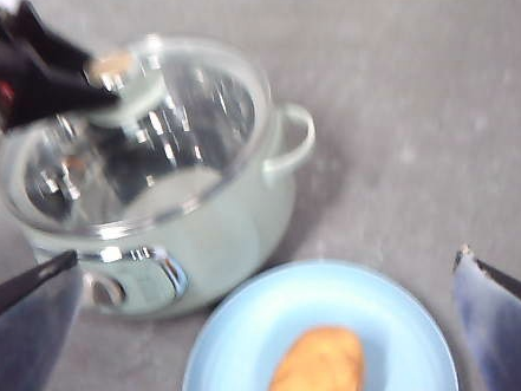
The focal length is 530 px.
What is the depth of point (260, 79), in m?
0.456
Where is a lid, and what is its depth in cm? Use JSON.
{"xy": [106, 173], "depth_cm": 52.6}
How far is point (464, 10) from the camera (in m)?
0.709
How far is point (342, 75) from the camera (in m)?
0.667
